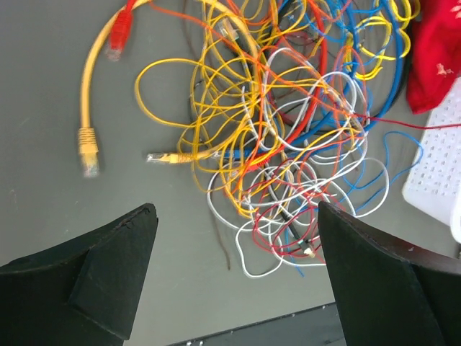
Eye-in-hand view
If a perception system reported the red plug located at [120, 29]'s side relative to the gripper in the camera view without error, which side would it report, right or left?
left
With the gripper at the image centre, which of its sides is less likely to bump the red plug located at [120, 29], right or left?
right
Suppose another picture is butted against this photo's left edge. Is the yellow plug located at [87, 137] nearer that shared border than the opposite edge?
yes
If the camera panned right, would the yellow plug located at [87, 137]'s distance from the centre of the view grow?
yes
